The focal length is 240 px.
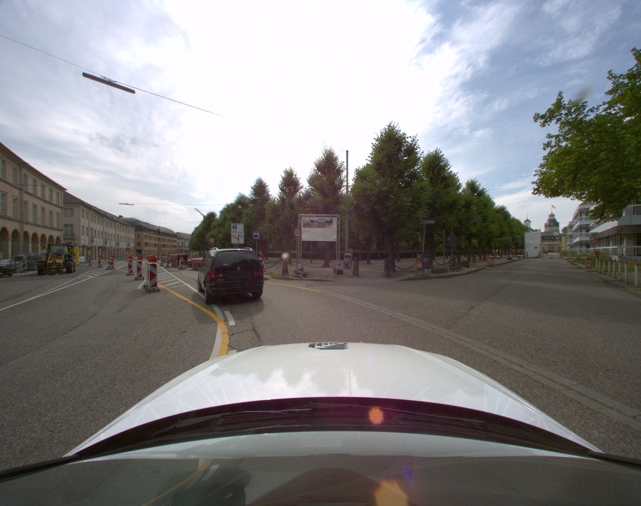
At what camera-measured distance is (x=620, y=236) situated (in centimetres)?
2621

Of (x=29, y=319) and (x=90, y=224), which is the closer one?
(x=29, y=319)

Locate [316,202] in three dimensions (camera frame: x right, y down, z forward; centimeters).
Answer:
(-69, -396, 1960)

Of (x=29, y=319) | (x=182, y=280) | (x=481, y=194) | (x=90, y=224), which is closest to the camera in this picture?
(x=29, y=319)

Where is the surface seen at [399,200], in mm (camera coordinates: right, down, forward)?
(4287, -2912, 13820)

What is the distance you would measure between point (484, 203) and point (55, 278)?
41.9 m

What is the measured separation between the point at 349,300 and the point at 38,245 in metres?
52.9

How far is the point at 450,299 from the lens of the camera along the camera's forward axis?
7.34 metres

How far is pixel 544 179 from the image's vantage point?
12.6m

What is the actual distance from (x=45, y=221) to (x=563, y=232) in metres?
102

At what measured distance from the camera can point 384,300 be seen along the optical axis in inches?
290

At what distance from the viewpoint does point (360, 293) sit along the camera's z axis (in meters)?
8.63

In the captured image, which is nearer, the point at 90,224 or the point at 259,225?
the point at 259,225

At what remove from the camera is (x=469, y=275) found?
15247 mm

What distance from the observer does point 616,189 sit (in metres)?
15.2

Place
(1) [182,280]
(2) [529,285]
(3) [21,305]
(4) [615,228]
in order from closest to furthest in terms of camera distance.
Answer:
(3) [21,305] < (2) [529,285] < (1) [182,280] < (4) [615,228]

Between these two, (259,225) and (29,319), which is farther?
(259,225)

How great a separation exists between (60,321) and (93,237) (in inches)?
3121

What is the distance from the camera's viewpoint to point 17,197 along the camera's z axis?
30573mm

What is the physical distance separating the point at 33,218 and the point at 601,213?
209ft

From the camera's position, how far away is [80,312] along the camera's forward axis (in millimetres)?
6789

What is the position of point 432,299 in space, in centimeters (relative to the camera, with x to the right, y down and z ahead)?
(337, 148, 755)

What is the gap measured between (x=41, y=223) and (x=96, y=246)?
35.7m
